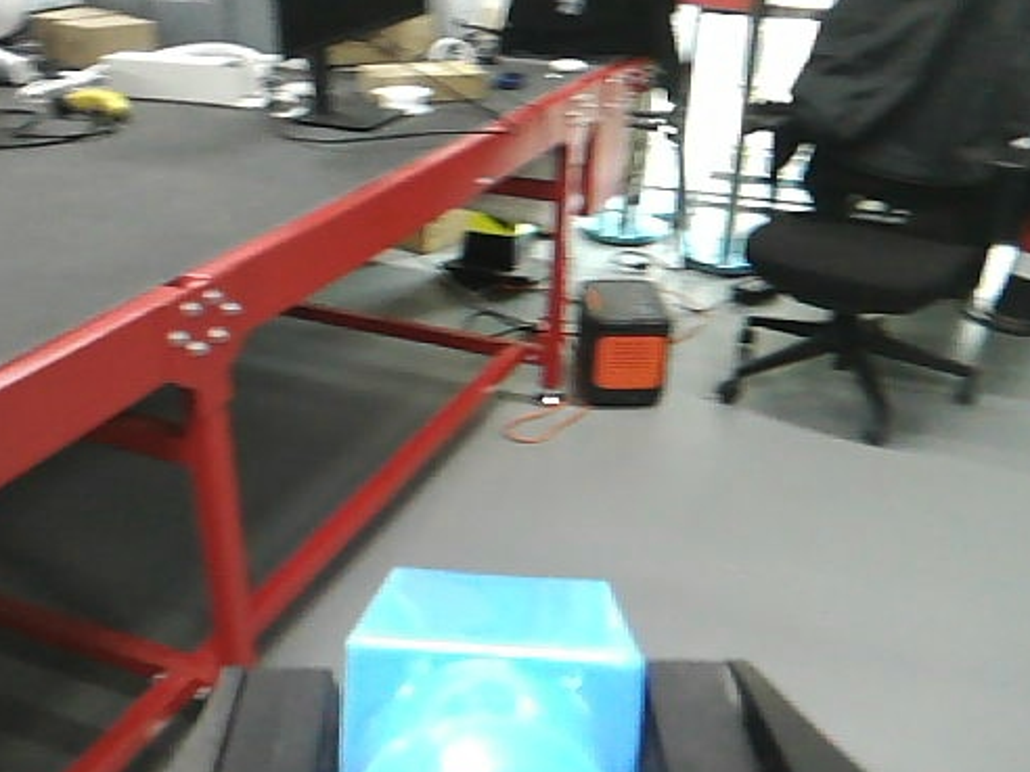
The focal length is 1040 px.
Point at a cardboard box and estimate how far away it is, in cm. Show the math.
Location: (78, 38)
Endpoints: (43, 43), (155, 26)
Size in pixels = √((155 - 43)² + (43 - 26)²) = 113 px
Actual size ≈ 24.9 cm
Depth = focal length × actual size / size in pixels = 1040 × 24.9 / 113 = 229.2 cm
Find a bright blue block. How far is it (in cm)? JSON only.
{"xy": [493, 701], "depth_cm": 9.3}
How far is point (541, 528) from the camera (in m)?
2.141
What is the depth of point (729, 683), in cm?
10.5
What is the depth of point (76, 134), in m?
1.828
